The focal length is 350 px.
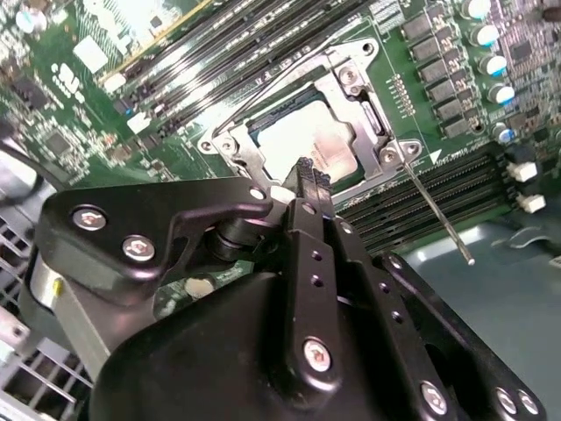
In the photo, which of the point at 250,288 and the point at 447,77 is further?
the point at 447,77

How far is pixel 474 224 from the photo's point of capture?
200 mm

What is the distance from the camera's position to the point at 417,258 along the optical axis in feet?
0.693

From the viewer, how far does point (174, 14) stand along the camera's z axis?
0.512 ft

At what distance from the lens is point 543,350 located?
0.458 feet

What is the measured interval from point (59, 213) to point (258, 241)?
57 millimetres

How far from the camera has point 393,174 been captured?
0.615 feet

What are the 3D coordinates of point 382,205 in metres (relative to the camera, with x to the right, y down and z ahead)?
(0.059, -0.002, 0.197)

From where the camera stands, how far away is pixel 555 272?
6.31 inches

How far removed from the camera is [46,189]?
22.8 cm

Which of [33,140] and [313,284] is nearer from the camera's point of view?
[313,284]

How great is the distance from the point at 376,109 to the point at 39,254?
145 mm

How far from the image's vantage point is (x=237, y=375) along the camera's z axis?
0.060 meters

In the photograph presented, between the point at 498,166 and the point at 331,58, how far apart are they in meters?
0.097

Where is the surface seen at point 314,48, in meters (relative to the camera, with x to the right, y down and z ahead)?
(0.016, -0.073, 0.158)

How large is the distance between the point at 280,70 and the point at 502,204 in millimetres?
142

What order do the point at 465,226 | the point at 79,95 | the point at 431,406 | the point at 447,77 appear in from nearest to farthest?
the point at 431,406, the point at 447,77, the point at 79,95, the point at 465,226
